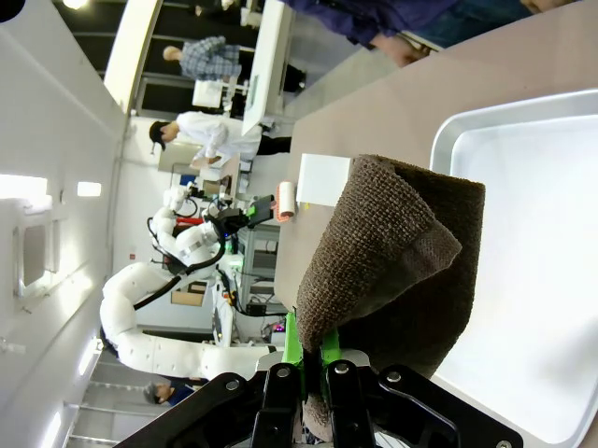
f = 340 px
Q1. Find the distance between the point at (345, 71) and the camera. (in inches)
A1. It's 110.3 inches away.

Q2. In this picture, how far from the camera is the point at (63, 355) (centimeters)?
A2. Estimated at 289.6 centimeters.

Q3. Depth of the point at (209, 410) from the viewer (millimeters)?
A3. Approximately 86 millimeters.

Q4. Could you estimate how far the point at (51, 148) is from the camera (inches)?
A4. It's roughly 99.3 inches from the lens.

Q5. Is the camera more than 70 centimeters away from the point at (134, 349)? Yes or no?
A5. yes

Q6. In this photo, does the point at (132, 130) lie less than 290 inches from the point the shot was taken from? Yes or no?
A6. yes

